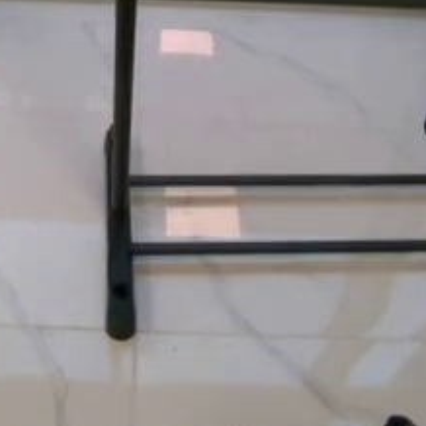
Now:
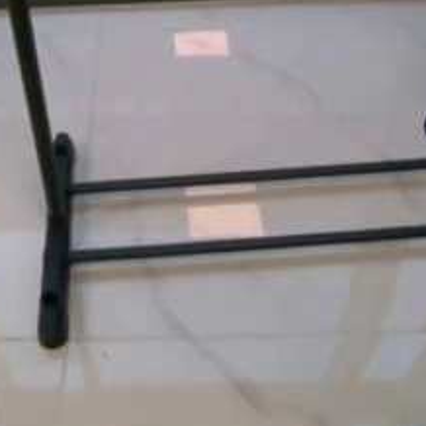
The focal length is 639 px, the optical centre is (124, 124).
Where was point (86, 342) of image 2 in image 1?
[154, 336]
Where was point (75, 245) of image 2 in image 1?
[135, 237]
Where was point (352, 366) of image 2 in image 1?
[417, 372]
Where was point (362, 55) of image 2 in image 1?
[400, 69]
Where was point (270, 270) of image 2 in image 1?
[330, 274]
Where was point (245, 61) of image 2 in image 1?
[287, 66]
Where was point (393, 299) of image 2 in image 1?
out of view
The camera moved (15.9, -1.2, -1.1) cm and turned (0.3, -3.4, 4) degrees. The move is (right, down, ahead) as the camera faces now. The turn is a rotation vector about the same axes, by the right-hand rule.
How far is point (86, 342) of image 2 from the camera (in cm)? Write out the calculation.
In image 1: (154, 336)
Lens distortion: small
With the camera's turn undone = (154, 336) rotated by (-0.3, 3.4, -4) degrees = (207, 337)
Parallax in x = 207 - 86 = 121 px
Pixels from centre = 207 - 124 = 83 px
Depth = (focal length * move right - pixels from centre * move ahead) / parallax = (639 * 15.9 - 83 * (-1.1)) / 121 = (10160.1 - (-91.3)) / 121 = 10251.4 / 121 = 84.7 cm
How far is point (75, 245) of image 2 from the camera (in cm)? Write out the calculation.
In image 1: (135, 237)
Lens distortion: small
With the camera's turn undone = (135, 237) rotated by (-0.3, 3.4, -4) degrees = (181, 238)
Parallax in x = 181 - 75 = 106 px
Pixels from centre = 181 - 124 = 57 px
Depth = (focal length * move right - pixels from centre * move ahead) / parallax = (639 * 15.9 - 57 * (-1.1)) / 106 = (10160.1 - (-62.7)) / 106 = 10222.8 / 106 = 96.4 cm
